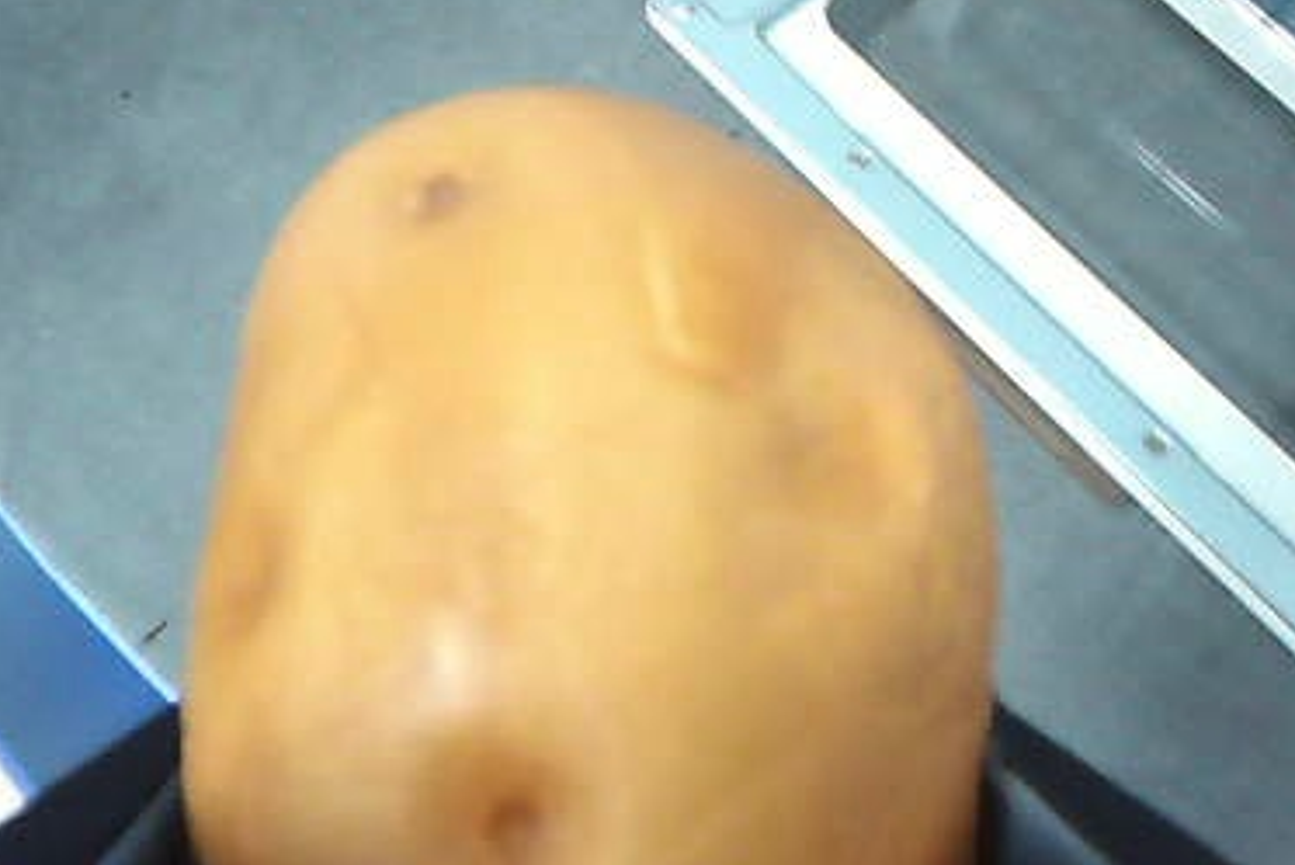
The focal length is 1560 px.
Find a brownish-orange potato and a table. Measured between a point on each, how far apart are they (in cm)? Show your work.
Brownish-orange potato: pixel (585, 599), depth ~ 8.7 cm
Table: pixel (171, 8), depth ~ 54.6 cm
Gap in the image plane ~ 21.5 cm
Depth gap = 54.6 - 8.7 = 45.9 cm
Total distance = sqrt(gap in the image plane**2 + depth gap**2) = sqrt(21.5**2 + 45.9**2) = 50.7 cm
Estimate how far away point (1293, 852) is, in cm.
45.4
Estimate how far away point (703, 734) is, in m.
0.087
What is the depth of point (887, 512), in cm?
9.7
